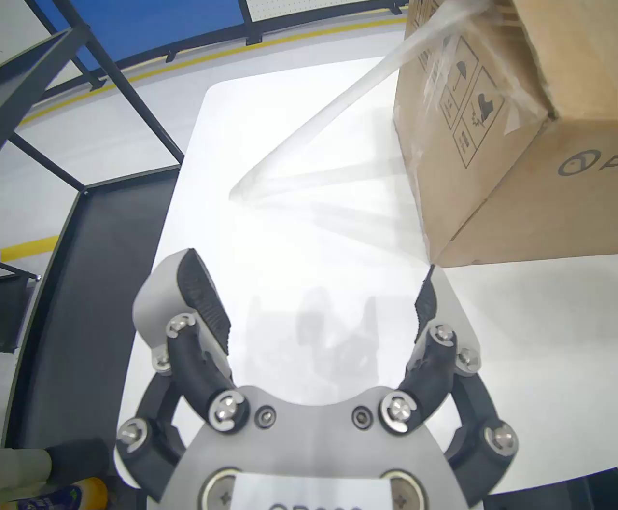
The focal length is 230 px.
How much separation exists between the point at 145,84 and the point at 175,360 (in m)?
2.54

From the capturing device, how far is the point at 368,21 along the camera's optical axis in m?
1.70

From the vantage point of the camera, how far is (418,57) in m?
0.21

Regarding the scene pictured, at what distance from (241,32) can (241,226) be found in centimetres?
237.3

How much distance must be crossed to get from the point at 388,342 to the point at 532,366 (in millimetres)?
120

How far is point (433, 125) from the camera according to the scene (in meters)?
0.20

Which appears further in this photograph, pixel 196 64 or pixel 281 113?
pixel 196 64

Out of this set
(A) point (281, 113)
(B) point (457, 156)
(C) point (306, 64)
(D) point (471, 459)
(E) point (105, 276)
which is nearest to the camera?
(D) point (471, 459)

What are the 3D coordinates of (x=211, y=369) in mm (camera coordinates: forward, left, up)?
(75, 34, -38)

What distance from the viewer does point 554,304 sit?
19.6cm

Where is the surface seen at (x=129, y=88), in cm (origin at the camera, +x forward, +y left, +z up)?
(44.6, 38.2, 34.8)

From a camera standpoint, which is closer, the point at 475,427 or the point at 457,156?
the point at 475,427

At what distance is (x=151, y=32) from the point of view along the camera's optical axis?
1.64m

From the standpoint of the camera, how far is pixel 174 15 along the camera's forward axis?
5.159 ft

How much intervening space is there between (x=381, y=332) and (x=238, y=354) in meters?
0.14

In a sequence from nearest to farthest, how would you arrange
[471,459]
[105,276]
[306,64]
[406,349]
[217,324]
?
[471,459], [217,324], [406,349], [105,276], [306,64]

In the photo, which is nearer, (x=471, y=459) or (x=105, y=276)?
(x=471, y=459)

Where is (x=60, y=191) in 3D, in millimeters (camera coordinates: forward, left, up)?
(1301, 1544, 392)

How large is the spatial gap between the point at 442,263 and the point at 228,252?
22.9 centimetres

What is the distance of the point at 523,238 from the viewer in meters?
0.17

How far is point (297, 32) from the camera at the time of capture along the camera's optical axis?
1.77m

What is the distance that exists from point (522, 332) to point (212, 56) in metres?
2.51

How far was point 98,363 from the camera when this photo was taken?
41.6 cm
